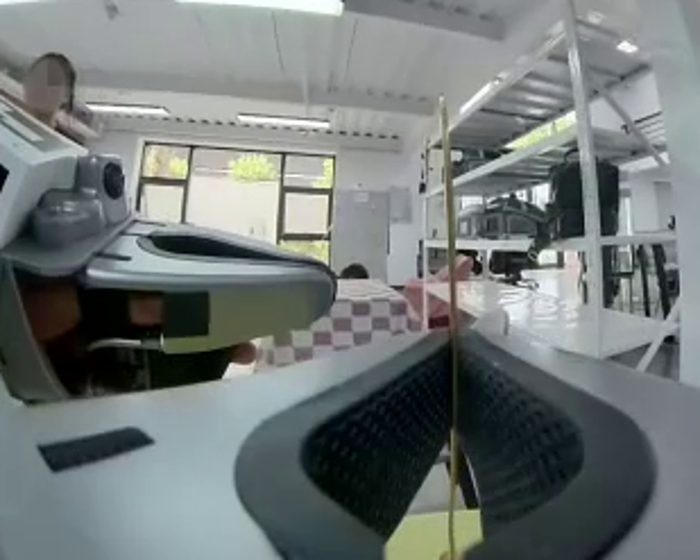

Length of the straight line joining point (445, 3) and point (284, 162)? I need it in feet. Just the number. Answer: 12.1
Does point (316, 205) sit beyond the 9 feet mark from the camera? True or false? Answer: True.
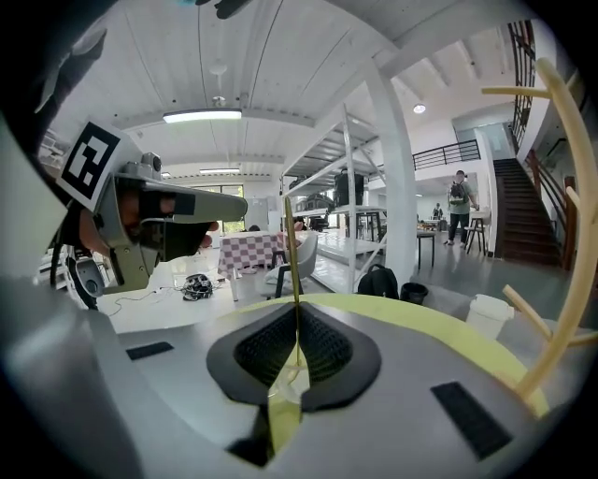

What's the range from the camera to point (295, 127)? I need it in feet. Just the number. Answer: 8.4
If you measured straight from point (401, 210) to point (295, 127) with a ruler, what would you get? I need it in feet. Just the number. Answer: 8.9
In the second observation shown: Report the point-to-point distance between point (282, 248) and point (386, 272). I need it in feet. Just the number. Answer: 3.7
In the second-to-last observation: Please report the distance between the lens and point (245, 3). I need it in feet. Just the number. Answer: 6.0
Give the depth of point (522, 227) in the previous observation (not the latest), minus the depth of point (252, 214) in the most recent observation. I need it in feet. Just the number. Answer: -10.9
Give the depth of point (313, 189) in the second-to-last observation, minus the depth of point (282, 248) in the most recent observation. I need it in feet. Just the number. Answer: 11.9
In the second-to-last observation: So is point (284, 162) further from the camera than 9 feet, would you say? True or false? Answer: True.
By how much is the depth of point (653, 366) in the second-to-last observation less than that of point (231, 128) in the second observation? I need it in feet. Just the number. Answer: 2.8
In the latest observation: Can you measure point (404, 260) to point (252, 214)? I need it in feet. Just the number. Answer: 16.0
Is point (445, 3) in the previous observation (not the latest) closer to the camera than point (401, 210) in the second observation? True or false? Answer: False.
